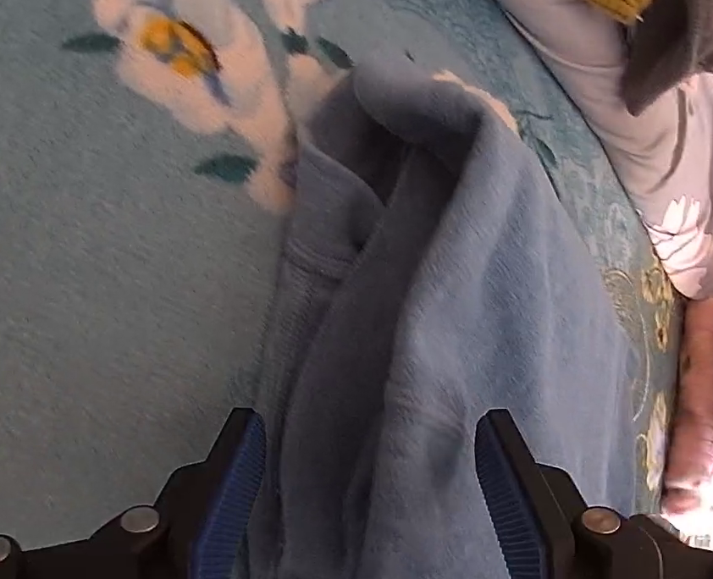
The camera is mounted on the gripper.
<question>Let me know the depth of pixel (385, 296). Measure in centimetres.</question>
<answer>About 15.0 cm</answer>
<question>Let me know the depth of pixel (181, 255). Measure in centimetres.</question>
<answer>About 13.6 cm</answer>
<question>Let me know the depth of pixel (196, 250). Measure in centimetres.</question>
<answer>About 13.9 cm</answer>
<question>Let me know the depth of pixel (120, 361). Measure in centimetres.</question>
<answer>About 12.2 cm</answer>
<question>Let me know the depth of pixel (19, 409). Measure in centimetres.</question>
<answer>About 10.5 cm</answer>
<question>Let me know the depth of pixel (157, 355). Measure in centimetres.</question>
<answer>About 12.9 cm</answer>
